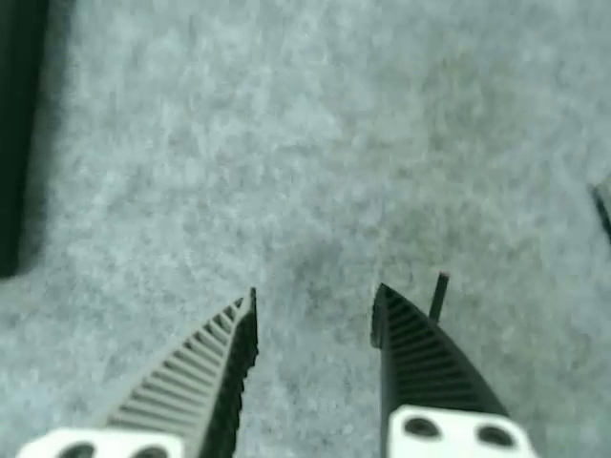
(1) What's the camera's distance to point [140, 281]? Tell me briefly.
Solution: 14.7 centimetres, roughly.
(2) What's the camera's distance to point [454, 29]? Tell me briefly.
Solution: 15.8 centimetres, roughly.
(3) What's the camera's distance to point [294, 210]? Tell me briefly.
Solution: 15.0 centimetres, roughly.
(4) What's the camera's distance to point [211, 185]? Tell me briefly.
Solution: 14.9 centimetres, roughly.
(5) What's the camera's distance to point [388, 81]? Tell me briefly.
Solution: 15.5 centimetres, roughly.
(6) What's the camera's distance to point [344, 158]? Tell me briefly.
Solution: 15.3 centimetres, roughly.
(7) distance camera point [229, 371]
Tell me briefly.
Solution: Close to 9.4 centimetres.
